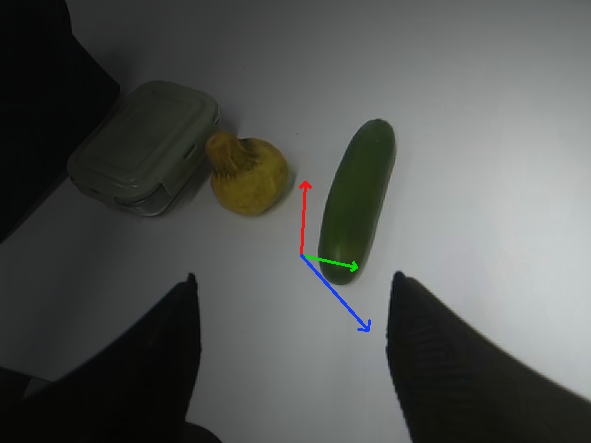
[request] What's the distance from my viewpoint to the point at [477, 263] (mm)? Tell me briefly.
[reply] 387 millimetres from the camera.
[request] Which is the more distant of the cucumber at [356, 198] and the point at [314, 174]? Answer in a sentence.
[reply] The point at [314, 174] lies farther out.
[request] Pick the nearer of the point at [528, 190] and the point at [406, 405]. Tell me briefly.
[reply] Looks like the point at [406, 405].
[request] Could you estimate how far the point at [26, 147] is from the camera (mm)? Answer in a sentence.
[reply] It's roughly 445 millimetres from the lens.
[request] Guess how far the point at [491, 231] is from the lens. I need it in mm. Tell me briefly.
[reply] 403 millimetres or so.
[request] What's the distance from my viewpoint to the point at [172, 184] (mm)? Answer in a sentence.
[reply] It's about 425 millimetres away.
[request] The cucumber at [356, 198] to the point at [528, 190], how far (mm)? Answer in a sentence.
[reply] It's about 165 millimetres.
